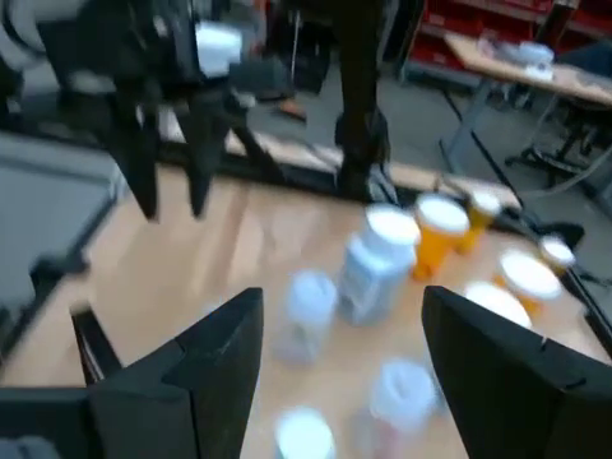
[INFO] pixel column 15, row 156 or the bottles seen at column 378, row 260 farther away: Pixel column 15, row 156
[INFO] farther target (pixel column 584, row 96, pixel column 42, row 281): Pixel column 584, row 96
[INFO] farther from camera (pixel column 372, row 86 vs pixel column 376, row 440): Pixel column 372, row 86
[INFO] distance from camera to pixel column 176, row 287: 20 inches
